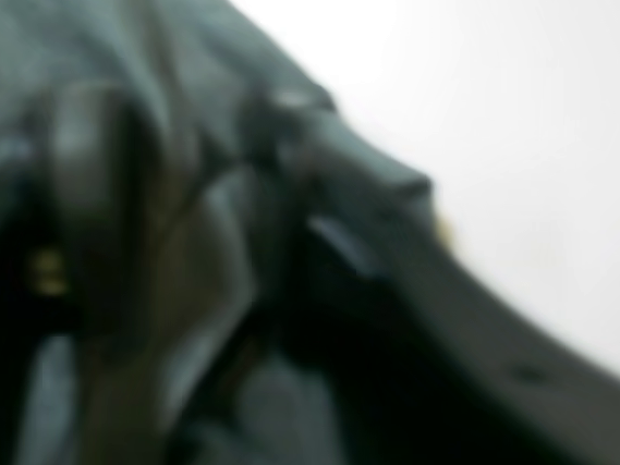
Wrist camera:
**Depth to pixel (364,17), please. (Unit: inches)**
4.8 in

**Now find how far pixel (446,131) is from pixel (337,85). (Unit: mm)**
22 mm

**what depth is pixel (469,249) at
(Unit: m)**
0.119 m

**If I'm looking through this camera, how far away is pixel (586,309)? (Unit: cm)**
11.9 cm

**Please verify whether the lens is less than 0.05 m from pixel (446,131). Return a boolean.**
False

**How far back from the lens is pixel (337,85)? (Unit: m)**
0.119 m

